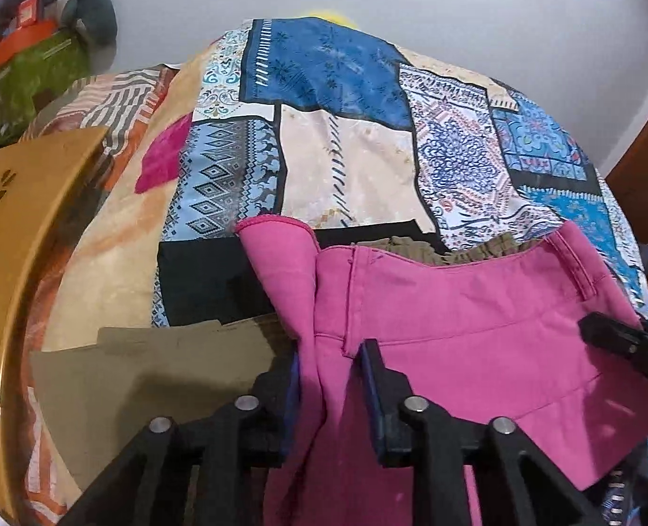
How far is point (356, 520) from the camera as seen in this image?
79 mm

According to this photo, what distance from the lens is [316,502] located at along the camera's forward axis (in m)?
0.083

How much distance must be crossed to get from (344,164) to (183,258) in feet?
0.590

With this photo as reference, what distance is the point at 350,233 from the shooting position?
0.798ft

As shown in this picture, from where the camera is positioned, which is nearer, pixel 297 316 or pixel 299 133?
pixel 297 316

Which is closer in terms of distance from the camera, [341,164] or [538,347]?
[538,347]

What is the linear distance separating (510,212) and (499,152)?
14.1cm

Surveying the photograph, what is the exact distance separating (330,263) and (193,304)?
0.279ft

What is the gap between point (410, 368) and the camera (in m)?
0.117

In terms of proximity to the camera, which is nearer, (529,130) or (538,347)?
(538,347)

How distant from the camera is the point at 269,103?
0.260 meters

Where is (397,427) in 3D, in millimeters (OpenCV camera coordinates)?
(20, 45, 69)

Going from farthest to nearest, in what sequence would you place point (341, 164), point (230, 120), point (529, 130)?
point (529, 130), point (341, 164), point (230, 120)

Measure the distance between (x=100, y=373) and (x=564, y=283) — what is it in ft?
0.872

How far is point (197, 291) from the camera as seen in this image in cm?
16.1

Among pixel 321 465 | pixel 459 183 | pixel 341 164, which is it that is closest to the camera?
pixel 321 465

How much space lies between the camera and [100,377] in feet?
0.325

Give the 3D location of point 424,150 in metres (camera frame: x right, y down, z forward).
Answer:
(0.119, -0.136, 0.317)

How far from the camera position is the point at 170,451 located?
0.053 m

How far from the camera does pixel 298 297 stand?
4.69 inches

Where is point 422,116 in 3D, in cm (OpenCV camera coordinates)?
(12.6, -19.2, 32.8)

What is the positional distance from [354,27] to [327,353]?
3.966 ft

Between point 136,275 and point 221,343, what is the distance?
0.263ft
